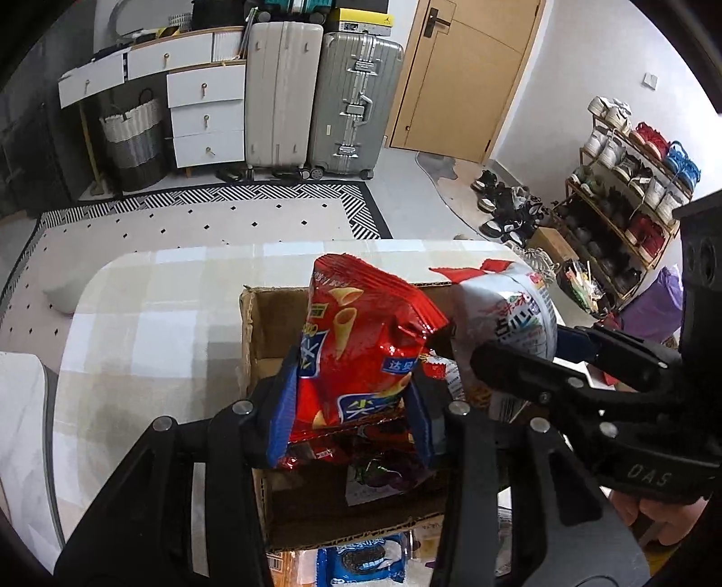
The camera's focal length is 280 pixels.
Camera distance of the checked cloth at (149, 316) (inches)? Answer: 10.3 in.
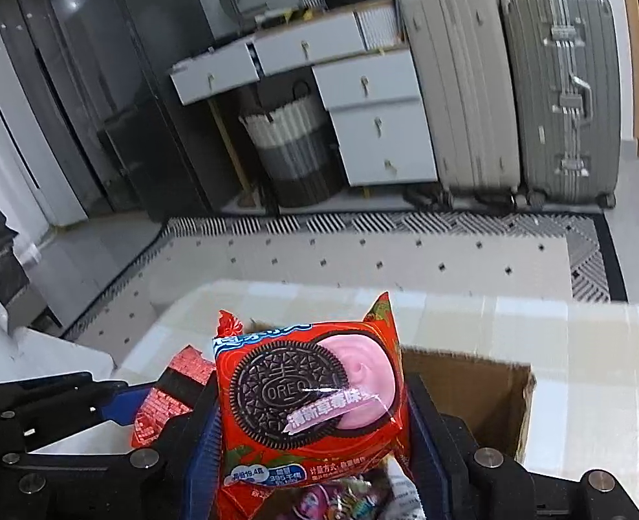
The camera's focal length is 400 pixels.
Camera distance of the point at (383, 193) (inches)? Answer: 74.6 in.
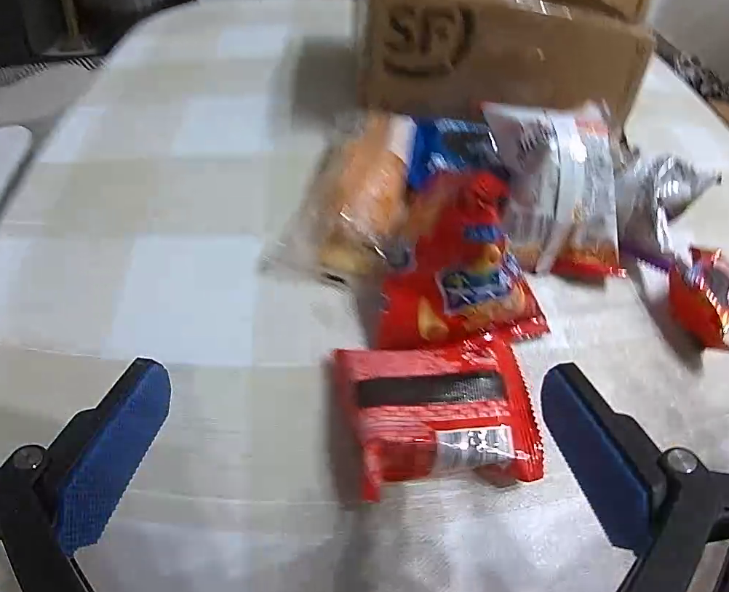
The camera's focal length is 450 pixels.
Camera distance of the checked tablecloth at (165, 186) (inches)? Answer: 10.5 in.
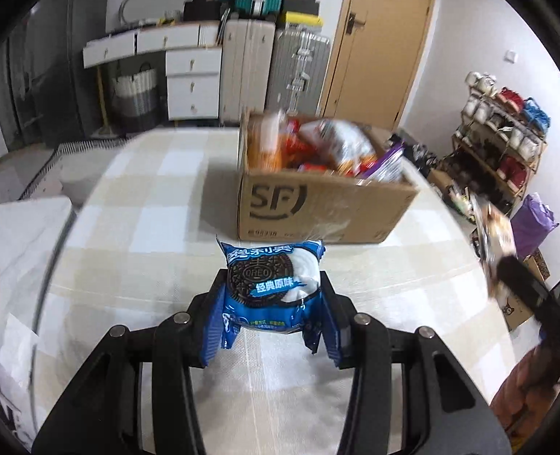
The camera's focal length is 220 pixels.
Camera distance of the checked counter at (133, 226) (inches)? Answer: 11.6 in.
